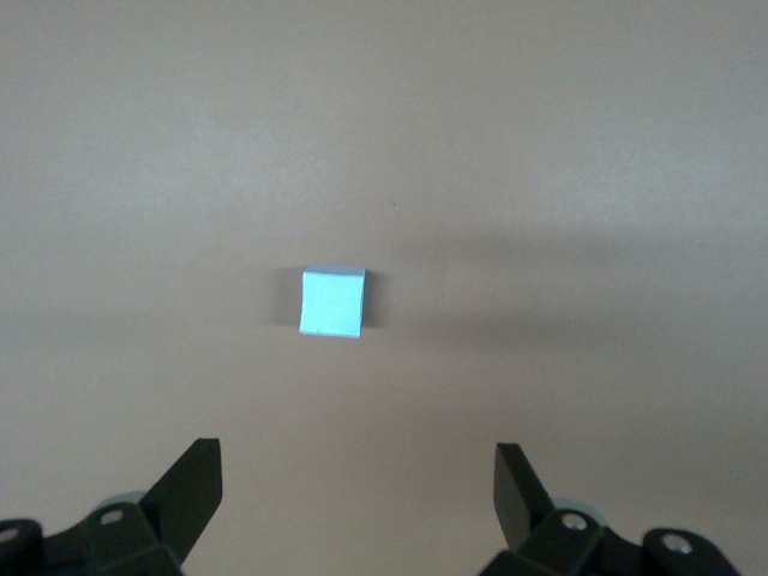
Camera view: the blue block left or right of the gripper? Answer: Left
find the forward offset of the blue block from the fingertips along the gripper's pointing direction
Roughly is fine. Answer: Around 29 centimeters
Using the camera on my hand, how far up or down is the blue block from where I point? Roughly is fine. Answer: Up 3 centimeters
